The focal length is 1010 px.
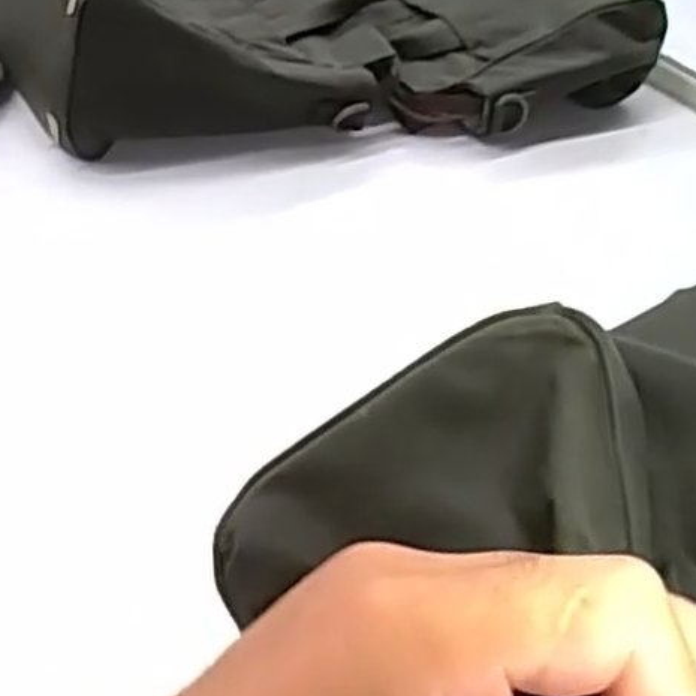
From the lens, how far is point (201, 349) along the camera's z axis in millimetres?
604

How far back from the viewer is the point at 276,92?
58.5 centimetres

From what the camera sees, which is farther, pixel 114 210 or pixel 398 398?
pixel 114 210

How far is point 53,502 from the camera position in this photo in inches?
22.57

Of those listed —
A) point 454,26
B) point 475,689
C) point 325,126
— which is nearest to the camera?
point 475,689

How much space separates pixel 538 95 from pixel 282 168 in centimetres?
18.5

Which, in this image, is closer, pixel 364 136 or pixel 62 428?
pixel 62 428

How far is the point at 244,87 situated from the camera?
22.58 inches

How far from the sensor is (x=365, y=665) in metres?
0.175

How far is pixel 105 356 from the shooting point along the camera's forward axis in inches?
23.22

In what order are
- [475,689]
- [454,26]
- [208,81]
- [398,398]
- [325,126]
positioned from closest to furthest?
1. [475,689]
2. [398,398]
3. [208,81]
4. [325,126]
5. [454,26]

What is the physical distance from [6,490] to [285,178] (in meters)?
0.235

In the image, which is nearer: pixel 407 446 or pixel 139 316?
pixel 407 446

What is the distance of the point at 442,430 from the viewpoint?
259mm

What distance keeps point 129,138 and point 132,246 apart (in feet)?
0.212

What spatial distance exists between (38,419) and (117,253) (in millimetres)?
103

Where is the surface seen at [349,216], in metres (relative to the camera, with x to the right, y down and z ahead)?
(0.001, -0.080, 0.611)

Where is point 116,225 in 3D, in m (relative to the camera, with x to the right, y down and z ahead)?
(-0.134, -0.071, 0.587)

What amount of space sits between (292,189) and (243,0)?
0.600 ft

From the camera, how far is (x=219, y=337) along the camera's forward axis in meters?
0.607

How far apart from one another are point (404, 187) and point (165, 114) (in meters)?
0.152

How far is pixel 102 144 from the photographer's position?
58.6cm

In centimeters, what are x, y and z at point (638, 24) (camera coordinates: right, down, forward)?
(20.1, -22.4, 68.1)
